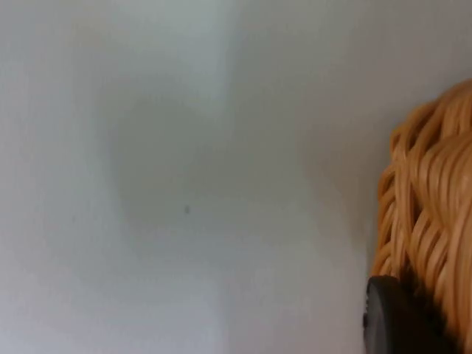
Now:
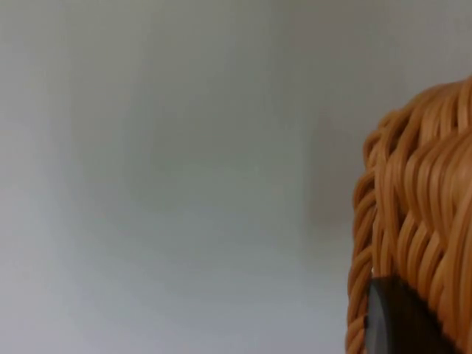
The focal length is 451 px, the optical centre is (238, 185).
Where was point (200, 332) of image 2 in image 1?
out of view
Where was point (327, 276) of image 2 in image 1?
out of view
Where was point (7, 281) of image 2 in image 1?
out of view
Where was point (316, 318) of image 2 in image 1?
out of view
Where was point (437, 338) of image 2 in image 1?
on the gripper
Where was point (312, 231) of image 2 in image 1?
out of view
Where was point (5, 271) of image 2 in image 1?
out of view
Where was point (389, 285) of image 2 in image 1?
on the gripper
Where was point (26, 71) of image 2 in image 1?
out of view
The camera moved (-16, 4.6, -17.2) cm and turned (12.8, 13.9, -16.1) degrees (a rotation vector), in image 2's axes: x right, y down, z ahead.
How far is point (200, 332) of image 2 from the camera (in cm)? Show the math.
Same point in image 1: out of view, so can't triangulate
Estimated depth ≈ 25.0 cm
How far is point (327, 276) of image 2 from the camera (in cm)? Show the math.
Same point in image 1: out of view, so can't triangulate
Estimated depth ≈ 28.4 cm
